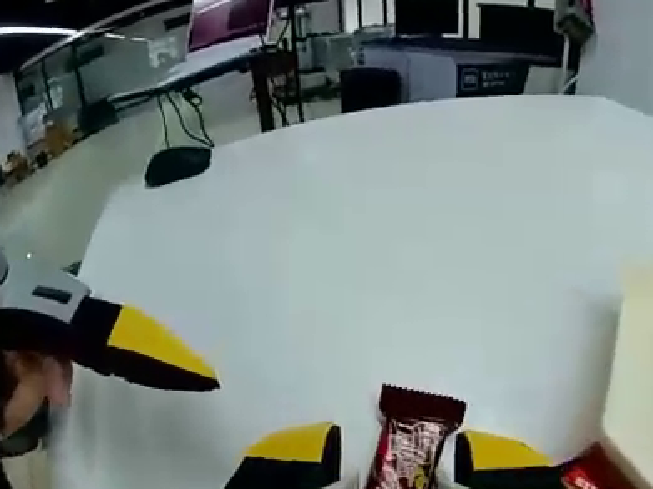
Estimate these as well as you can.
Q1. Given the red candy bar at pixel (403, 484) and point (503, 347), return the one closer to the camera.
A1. the red candy bar at pixel (403, 484)

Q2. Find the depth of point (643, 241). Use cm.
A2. around 21.0 centimetres

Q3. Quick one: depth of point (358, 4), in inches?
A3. around 184.5 inches

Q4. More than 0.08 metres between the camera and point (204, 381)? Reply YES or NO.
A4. YES

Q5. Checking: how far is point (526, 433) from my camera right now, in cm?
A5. around 12.2 centimetres

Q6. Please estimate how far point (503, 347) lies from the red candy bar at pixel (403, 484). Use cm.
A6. around 9.2 centimetres

